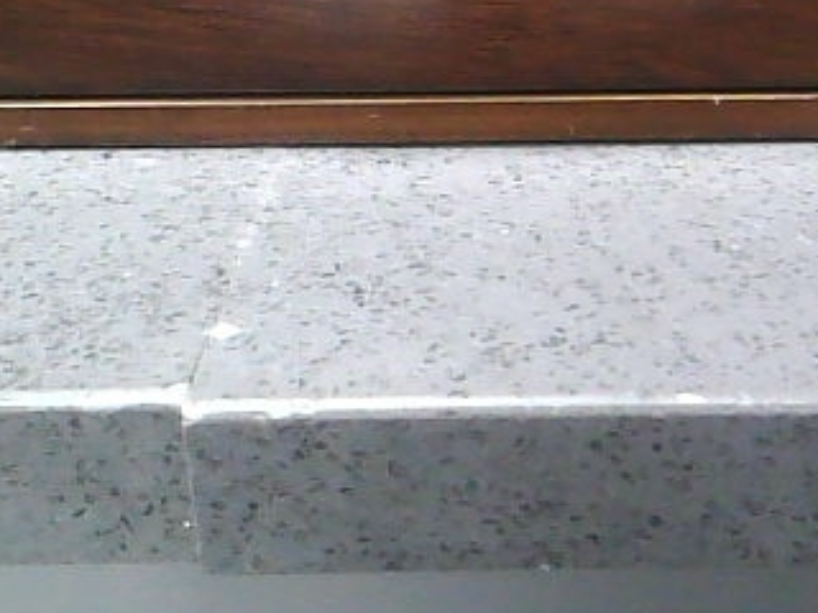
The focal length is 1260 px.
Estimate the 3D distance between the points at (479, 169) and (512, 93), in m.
0.023
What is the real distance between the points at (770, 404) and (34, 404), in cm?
14.1
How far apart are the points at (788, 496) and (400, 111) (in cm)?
15.4
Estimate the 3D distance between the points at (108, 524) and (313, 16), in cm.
14.2
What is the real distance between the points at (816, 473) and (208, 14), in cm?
19.4
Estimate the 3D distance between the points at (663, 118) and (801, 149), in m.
0.039
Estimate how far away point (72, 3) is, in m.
0.333
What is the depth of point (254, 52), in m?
0.338
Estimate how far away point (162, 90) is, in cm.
34.2
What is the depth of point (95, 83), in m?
0.341
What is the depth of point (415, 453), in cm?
24.1
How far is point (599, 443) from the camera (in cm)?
23.9
